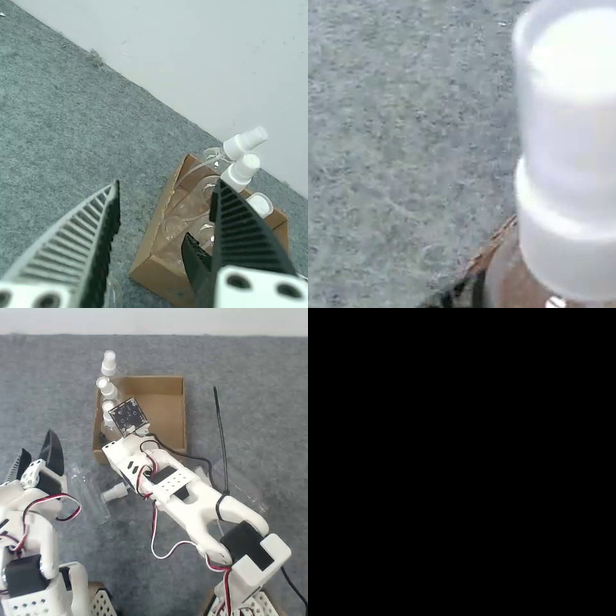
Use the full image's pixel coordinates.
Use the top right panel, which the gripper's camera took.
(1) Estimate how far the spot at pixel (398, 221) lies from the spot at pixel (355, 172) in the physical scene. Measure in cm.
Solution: About 3.3 cm.
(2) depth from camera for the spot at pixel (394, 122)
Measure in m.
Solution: About 0.274 m.
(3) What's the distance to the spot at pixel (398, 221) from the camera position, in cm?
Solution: About 23.8 cm.
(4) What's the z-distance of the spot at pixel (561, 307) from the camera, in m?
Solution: About 0.098 m.
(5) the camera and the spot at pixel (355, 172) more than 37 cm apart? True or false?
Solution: False.
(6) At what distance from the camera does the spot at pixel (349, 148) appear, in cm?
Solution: About 26.7 cm.
